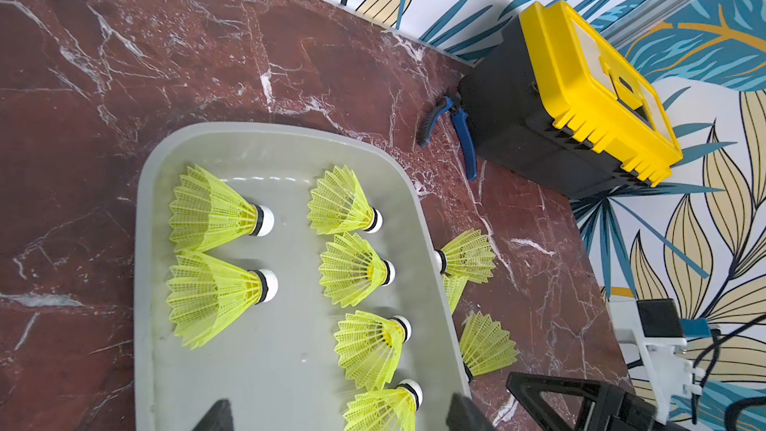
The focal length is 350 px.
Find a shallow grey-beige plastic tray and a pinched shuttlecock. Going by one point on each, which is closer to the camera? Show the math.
Shallow grey-beige plastic tray: at (267, 366), depth ≈ 28.8 cm
Pinched shuttlecock: at (354, 270), depth ≈ 33.6 cm
Comparison: 28.8 < 33.6
Closer to the camera: shallow grey-beige plastic tray
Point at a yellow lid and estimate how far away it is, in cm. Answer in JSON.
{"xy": [598, 98], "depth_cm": 44.5}
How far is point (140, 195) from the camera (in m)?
0.221
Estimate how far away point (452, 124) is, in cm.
56.8
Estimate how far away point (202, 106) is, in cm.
33.5
